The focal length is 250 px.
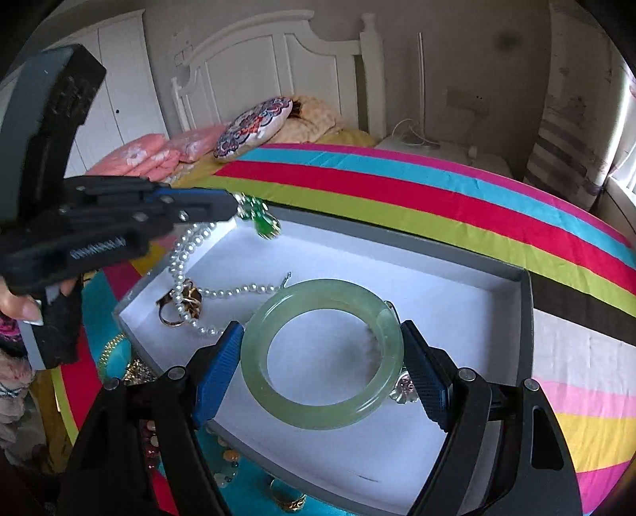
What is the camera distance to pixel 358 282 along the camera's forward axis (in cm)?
18.3

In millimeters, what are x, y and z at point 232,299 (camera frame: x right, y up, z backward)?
(-71, -29, -186)

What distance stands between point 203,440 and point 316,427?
0.09 meters

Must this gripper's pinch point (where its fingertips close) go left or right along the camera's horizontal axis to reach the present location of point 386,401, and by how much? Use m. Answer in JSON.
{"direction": "right", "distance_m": 0.035}

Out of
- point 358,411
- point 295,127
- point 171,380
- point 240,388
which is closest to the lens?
point 171,380

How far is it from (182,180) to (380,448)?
108.5 centimetres

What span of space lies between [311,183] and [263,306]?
8.91 inches

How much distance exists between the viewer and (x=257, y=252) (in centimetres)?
22.1

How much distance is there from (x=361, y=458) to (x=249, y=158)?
482 millimetres

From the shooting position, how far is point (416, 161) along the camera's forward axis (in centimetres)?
33.9

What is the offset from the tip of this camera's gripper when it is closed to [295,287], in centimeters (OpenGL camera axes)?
(-1.5, 2.3, -0.2)

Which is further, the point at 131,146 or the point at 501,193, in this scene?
the point at 131,146

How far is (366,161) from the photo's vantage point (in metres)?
0.35

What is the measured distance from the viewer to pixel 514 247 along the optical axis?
0.19 m

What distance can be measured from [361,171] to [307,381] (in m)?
0.28

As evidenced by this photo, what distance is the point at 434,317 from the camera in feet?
0.50

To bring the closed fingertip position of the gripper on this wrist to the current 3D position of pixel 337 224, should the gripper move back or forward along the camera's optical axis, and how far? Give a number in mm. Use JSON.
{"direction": "forward", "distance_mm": 68}

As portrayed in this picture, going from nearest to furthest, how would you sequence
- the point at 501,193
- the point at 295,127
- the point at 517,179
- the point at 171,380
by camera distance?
1. the point at 171,380
2. the point at 501,193
3. the point at 517,179
4. the point at 295,127

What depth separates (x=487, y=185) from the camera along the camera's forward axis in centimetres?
27.5

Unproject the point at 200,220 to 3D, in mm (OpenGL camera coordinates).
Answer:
(-75, 26, -138)

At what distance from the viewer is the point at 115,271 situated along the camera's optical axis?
24.0 centimetres

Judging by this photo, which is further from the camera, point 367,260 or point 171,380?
point 367,260

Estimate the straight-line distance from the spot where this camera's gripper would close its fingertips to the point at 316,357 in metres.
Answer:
0.03

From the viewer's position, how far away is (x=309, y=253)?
21.1 cm

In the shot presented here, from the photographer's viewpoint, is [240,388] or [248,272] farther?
[248,272]

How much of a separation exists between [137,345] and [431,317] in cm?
20.8

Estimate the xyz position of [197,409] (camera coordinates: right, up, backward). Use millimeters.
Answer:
(-41, -48, -63)
